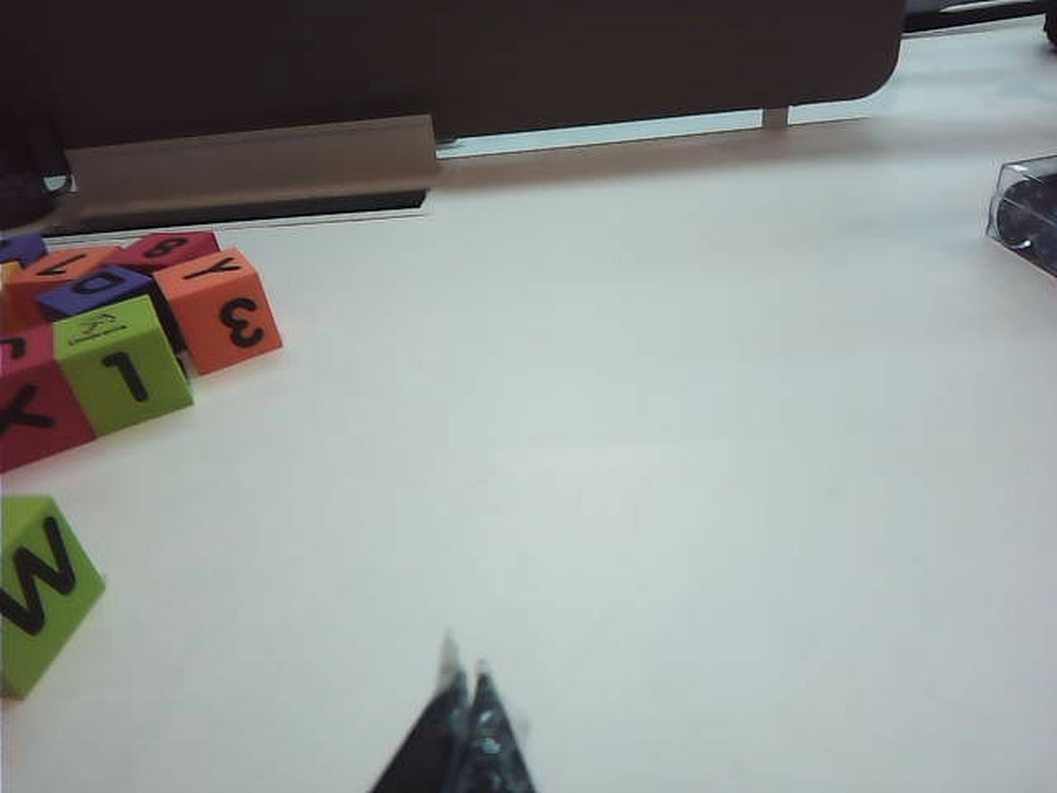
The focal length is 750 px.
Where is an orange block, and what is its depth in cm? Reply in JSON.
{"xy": [215, 293], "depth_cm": 42.4}
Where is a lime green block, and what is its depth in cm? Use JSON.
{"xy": [50, 582], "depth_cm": 27.3}
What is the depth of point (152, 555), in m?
0.314
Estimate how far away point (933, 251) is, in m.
0.471
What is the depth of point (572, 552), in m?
0.290
